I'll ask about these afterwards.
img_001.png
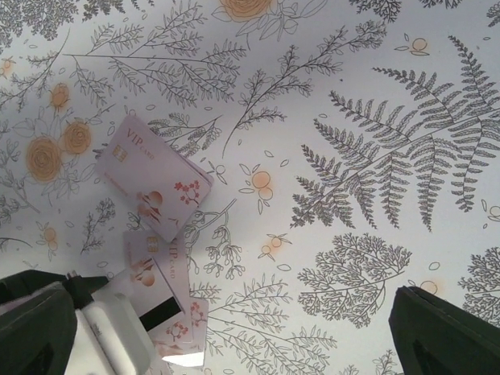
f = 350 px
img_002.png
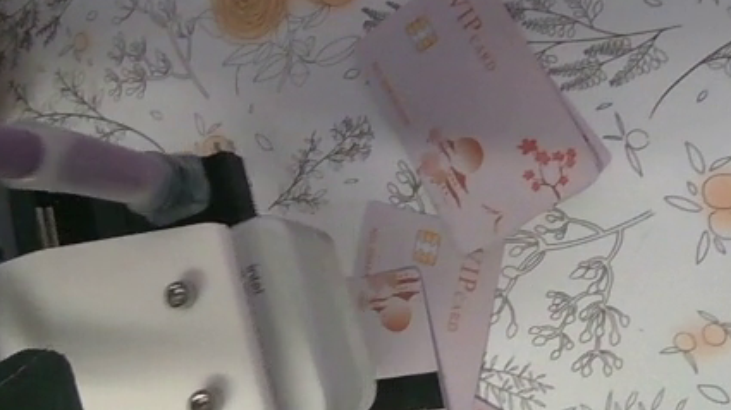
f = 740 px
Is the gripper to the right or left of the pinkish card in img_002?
Left
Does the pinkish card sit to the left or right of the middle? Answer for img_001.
Left
